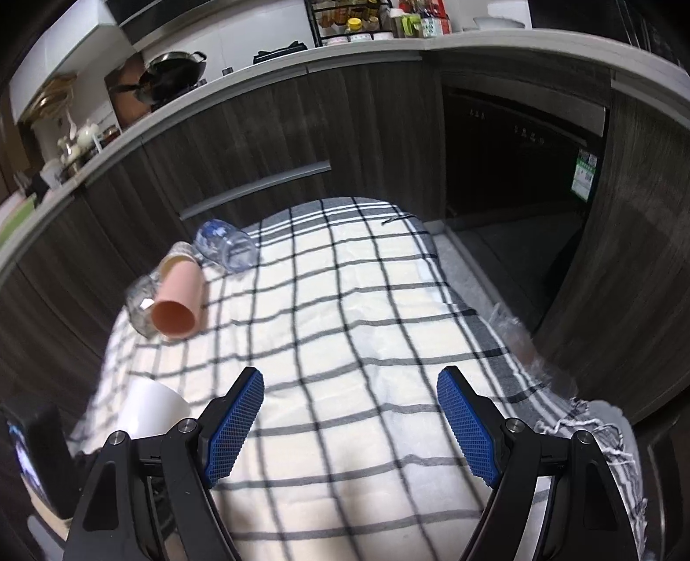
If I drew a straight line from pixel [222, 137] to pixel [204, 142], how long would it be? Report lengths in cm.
6.6
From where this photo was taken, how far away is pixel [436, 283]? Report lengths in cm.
31.3
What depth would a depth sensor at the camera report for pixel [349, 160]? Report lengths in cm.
85.5
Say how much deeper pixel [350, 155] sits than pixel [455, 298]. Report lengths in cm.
55.4
